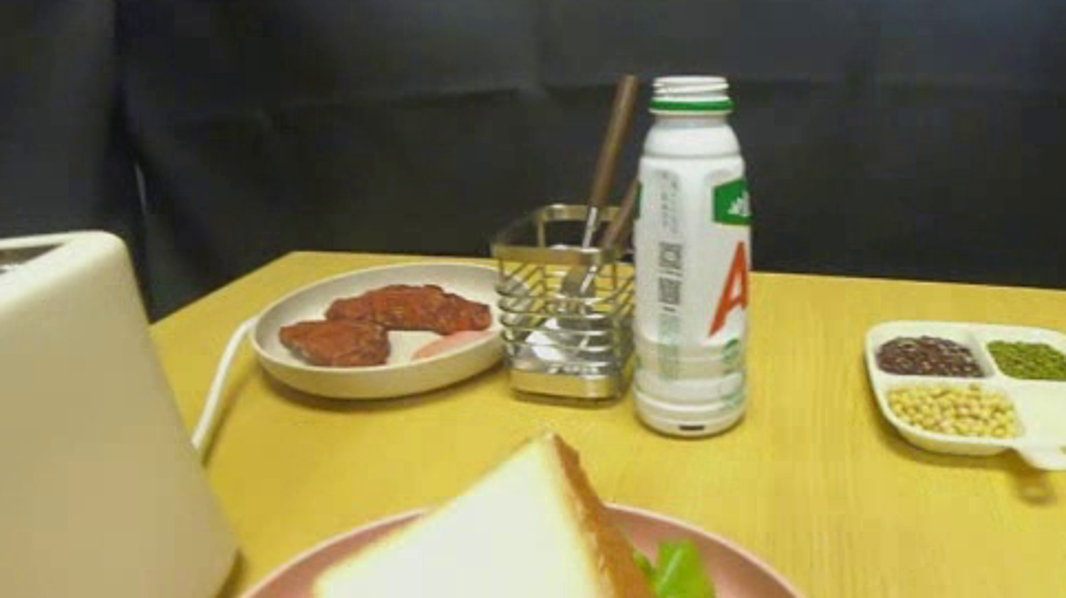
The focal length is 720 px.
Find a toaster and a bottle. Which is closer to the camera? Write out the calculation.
Toaster: pixel (25, 563), depth ≈ 14.3 cm
Bottle: pixel (691, 221), depth ≈ 34.6 cm
Depths: 14.3 < 34.6
Answer: toaster
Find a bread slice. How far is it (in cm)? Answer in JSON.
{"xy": [515, 548], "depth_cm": 15.5}
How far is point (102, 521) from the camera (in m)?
0.18
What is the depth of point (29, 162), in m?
0.65
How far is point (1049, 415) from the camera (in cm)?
35.2
